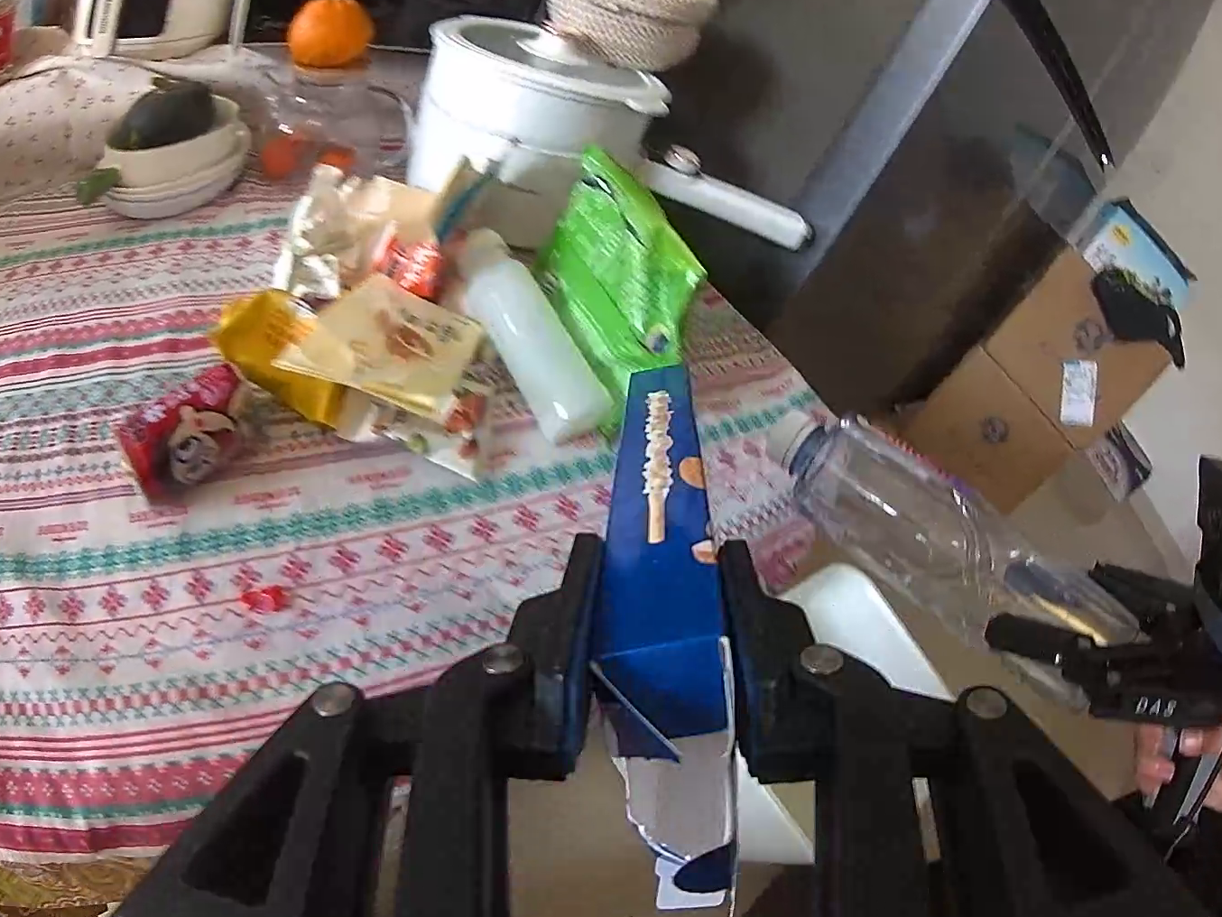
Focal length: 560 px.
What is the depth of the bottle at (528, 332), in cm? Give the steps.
Real span ~ 4.6 cm
Edges: (498, 352), (556, 315)
Span in pixels = sqrt((556 - 498)**2 + (352 - 315)**2) = 69 px
Distance from the camera = focal length * real span / span in pixels = 560 * 4.6 / 69 = 37.3 cm
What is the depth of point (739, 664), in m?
0.084
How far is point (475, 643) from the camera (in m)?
0.254
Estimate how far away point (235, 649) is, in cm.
18.9
